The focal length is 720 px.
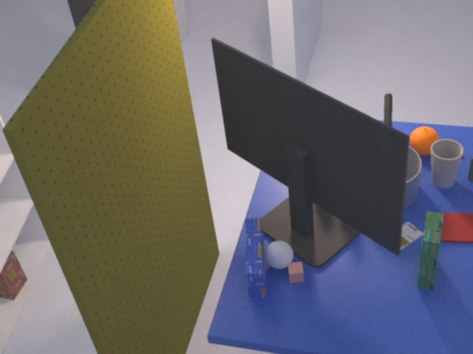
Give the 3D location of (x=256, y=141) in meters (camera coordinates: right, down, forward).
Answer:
(0.048, -0.087, 1.747)

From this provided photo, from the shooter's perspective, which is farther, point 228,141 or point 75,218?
point 228,141

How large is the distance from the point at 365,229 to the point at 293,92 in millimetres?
351

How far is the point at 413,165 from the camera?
1.859m

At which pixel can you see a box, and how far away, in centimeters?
(430,250), 154.0 centimeters

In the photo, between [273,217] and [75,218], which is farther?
[273,217]

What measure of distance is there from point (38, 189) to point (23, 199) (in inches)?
54.77

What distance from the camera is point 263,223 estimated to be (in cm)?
181.9

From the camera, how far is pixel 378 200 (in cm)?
150.3

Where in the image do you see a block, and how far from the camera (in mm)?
(295, 272), 1664 mm

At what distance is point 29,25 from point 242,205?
2.000m

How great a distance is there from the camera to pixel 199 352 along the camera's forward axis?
2.414 meters

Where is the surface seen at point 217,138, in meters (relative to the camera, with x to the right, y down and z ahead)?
(-0.085, -0.175, 3.222)

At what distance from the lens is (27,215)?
2648mm

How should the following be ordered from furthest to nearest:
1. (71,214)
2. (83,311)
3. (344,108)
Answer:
(83,311)
(71,214)
(344,108)

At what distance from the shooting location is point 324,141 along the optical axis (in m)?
1.534

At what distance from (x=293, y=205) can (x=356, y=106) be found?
165.9 cm

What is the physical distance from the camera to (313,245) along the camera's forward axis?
174.7cm

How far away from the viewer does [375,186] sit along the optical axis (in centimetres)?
148.7
